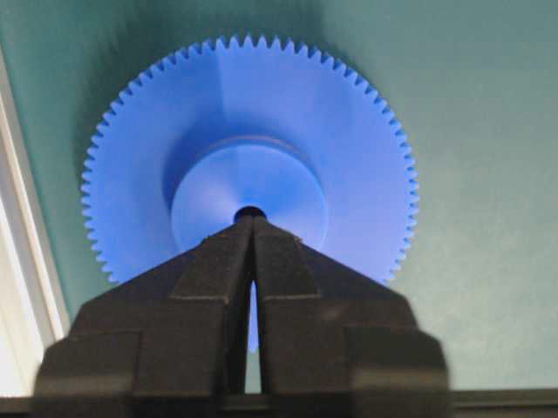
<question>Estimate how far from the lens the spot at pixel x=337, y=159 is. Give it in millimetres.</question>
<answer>About 216 millimetres.</answer>
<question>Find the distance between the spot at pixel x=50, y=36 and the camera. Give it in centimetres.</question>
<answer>About 21.0 centimetres.</answer>
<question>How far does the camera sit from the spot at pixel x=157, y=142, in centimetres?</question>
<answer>About 21.1 centimetres.</answer>
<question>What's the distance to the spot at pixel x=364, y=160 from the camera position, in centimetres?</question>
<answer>About 21.6 centimetres.</answer>
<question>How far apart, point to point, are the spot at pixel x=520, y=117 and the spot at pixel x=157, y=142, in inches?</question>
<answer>About 5.7 inches.</answer>
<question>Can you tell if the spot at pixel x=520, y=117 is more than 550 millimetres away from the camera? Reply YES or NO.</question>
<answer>NO.</answer>
